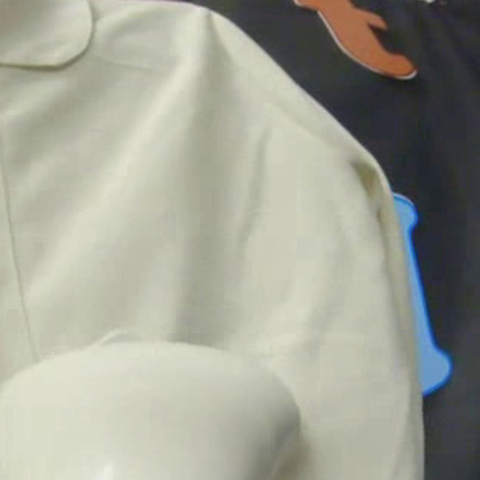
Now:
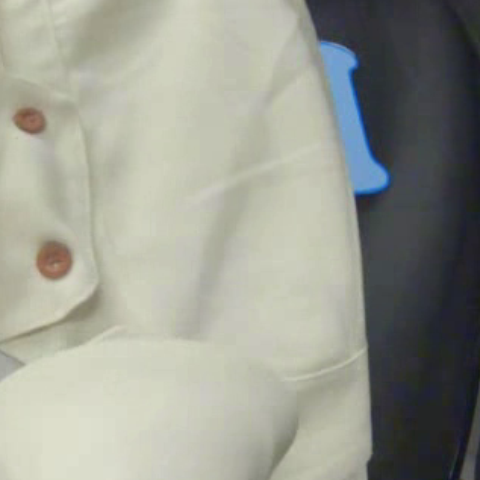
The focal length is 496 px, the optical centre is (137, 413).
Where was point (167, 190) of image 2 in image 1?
out of view
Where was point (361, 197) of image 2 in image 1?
[427, 396]
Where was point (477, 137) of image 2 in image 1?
out of view
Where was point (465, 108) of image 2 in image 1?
out of view
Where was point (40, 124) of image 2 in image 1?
out of view
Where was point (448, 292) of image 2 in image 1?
out of view
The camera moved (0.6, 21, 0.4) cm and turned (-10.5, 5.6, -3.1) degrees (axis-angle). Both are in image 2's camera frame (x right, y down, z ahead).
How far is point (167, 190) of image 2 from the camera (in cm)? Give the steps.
Match in image 1: out of view, so can't triangulate
Depth by eye ≈ 19.0 cm
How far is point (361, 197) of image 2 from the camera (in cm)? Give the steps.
Match in image 1: (427, 396)
Lens distortion: too large to triangulate
Depth by eye ≈ 55.5 cm
